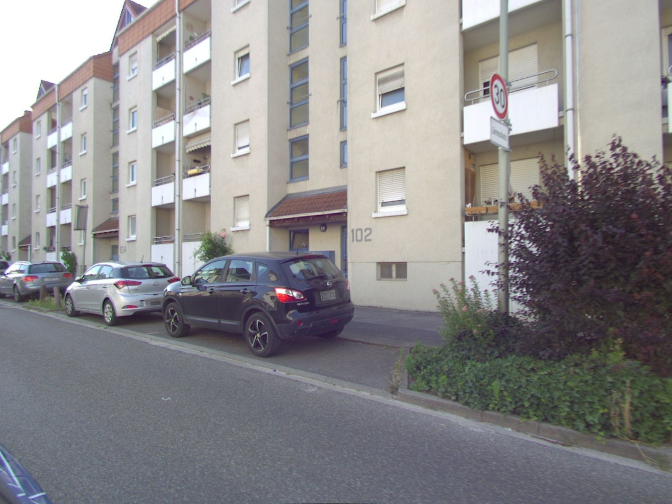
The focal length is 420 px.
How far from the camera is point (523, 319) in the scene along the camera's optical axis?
551cm

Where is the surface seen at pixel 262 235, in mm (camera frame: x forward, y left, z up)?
(14859, 2606, 570)

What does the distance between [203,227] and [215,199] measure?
3.00 m

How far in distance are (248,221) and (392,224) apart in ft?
20.6

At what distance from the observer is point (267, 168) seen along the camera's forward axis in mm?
14814

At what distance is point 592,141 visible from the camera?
8360 mm

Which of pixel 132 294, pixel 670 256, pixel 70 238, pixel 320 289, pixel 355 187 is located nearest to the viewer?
pixel 670 256

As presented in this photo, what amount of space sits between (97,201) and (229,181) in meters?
13.7

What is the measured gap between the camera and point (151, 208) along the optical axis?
20403 millimetres

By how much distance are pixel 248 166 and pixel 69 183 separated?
65.2 feet

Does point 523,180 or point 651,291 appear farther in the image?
point 523,180

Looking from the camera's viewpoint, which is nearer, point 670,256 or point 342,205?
point 670,256

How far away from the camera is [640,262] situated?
4.03 metres

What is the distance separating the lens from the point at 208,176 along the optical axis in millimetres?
17130

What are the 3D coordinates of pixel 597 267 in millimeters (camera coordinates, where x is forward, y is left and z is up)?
(4185, -2609, -150)

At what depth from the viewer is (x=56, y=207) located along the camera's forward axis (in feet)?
93.9

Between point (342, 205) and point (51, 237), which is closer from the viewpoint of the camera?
point (342, 205)

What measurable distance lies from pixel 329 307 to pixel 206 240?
10486 millimetres

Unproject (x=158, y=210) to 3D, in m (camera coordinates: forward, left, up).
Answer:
(21.18, 8.98, 2.03)

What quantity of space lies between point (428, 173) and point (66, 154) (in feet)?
93.0

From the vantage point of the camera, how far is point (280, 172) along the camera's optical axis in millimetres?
15297

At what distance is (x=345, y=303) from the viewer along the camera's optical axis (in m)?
6.86

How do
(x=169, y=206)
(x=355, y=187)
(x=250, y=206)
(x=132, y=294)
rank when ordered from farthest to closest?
(x=169, y=206) > (x=250, y=206) > (x=355, y=187) > (x=132, y=294)
